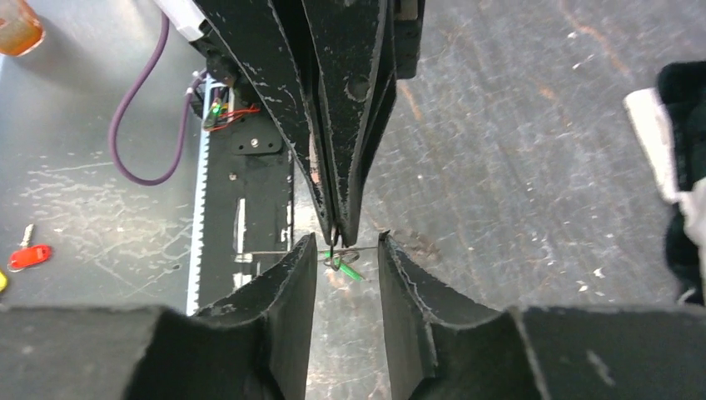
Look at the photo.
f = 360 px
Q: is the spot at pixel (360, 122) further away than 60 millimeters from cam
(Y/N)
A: Y
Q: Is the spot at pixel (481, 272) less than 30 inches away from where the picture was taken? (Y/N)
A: Y
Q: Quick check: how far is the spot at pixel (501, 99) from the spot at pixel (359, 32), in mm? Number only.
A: 425
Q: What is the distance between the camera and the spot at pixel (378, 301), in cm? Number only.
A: 41.7
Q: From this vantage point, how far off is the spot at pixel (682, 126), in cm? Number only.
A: 39.9
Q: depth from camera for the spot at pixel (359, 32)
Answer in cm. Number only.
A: 9.8
